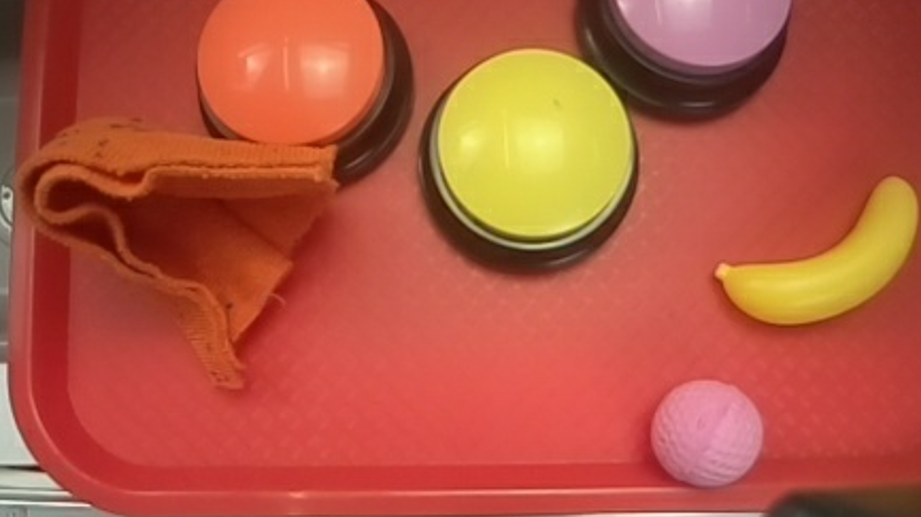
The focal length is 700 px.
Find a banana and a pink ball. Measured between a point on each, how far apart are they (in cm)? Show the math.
Banana: pixel (824, 267), depth ≈ 27.6 cm
Pink ball: pixel (707, 432), depth ≈ 26.0 cm
Difference in the image plane ≈ 8.3 cm
Depth difference = 27.6 - 26.0 = 1.6 cm
Total distance = sqrt(difference in the image plane^2 + depth difference^2) = sqrt(8.3^2 + 1.6^2) = 8.5 cm
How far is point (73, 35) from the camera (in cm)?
29.4
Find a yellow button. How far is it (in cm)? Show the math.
Pixel: (530, 152)
Opposite edges: (434, 145), (632, 145)
Span in pixels = 632 - 434 = 198 px
Real span ≈ 7.4 cm
Distance from the camera = focal length * real span / span in pixels = 700 * 7.4 / 198 = 26.2 cm
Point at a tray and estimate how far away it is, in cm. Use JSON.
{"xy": [486, 452], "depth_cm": 29.0}
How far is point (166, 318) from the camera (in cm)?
29.3
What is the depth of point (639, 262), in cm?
29.2
